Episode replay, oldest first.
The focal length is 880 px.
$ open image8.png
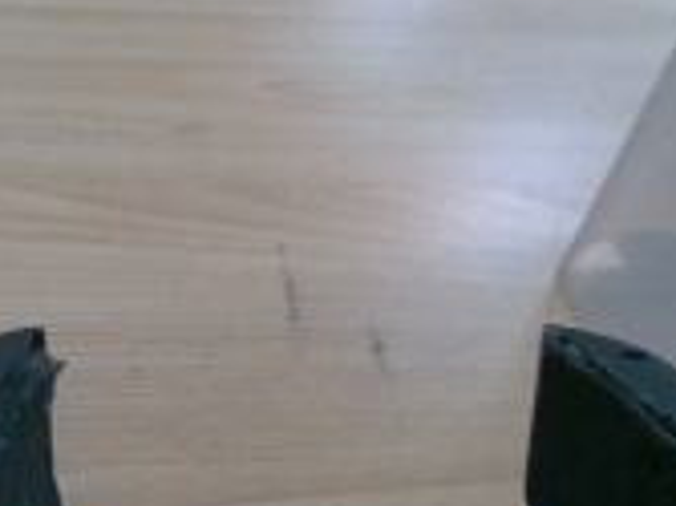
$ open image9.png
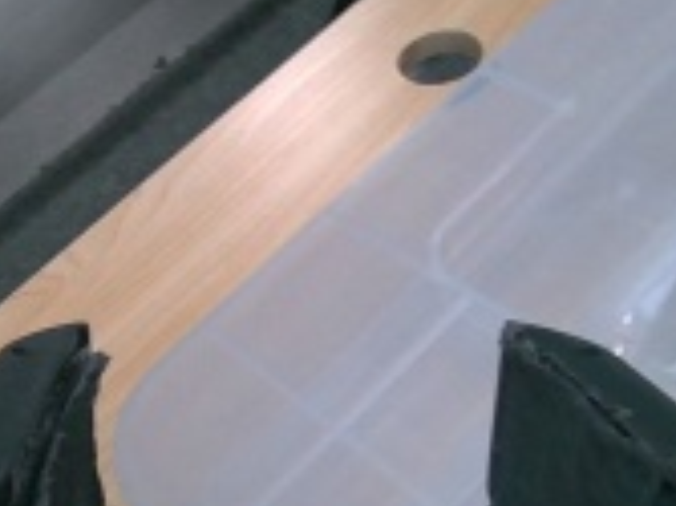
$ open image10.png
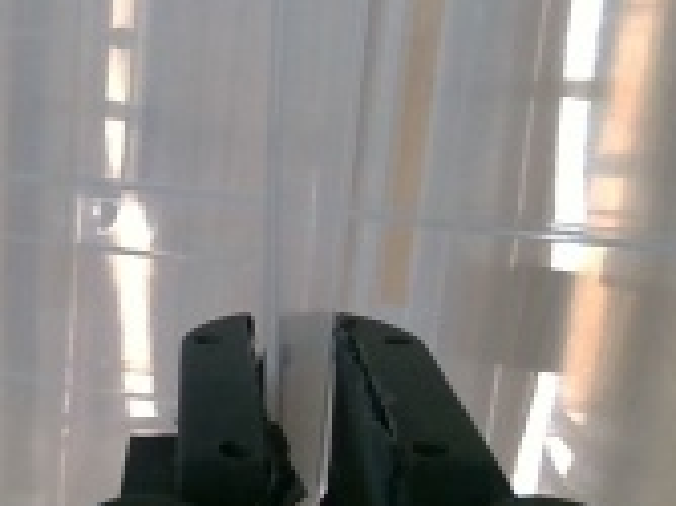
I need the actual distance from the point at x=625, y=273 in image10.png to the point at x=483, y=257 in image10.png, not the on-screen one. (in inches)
About 1.5 in

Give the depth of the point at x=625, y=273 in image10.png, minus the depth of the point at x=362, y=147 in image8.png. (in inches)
-1.6 in

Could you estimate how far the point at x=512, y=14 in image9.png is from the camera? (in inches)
About 22.3 in

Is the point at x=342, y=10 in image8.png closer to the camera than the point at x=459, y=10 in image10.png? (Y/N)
N

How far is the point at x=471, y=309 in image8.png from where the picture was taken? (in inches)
About 10.0 in

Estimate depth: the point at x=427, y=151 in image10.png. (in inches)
About 10.6 in

